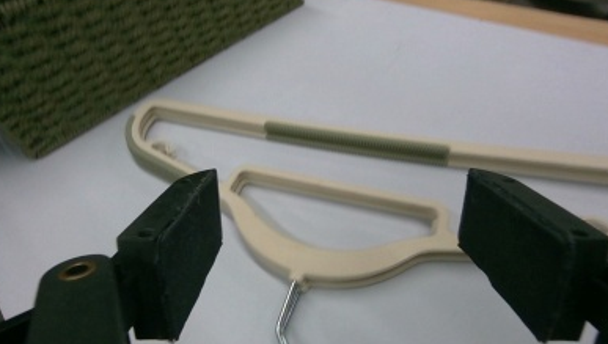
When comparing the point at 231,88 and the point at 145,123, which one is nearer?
the point at 145,123

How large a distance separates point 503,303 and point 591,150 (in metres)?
0.144

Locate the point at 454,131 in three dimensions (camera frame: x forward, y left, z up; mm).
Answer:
(272, -122, 33)

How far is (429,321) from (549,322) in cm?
12.5

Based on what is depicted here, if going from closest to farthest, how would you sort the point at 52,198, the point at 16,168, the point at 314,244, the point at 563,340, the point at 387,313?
1. the point at 563,340
2. the point at 387,313
3. the point at 314,244
4. the point at 52,198
5. the point at 16,168

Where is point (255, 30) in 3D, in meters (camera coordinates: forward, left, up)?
(0.427, 0.061, 0.178)

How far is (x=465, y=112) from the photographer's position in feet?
0.935

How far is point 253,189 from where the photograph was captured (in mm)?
261

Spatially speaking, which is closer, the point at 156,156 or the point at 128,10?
the point at 156,156

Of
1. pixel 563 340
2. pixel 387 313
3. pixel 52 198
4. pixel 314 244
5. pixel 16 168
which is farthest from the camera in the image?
pixel 16 168

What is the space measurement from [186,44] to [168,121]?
0.317 feet

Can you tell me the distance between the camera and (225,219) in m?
0.247

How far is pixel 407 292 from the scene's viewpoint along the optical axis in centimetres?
19.5

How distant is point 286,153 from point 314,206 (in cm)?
6.1

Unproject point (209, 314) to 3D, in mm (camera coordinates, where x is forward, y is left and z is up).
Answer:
(202, 55, -84)

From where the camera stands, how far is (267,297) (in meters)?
0.204

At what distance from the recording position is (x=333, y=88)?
33.1 cm

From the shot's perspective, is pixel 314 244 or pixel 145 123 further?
pixel 145 123

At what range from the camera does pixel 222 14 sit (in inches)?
15.11

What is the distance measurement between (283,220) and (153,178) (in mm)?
122

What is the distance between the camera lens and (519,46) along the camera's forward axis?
1.103 ft

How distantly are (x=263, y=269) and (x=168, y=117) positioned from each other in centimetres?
19.4

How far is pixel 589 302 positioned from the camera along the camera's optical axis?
6.7 centimetres
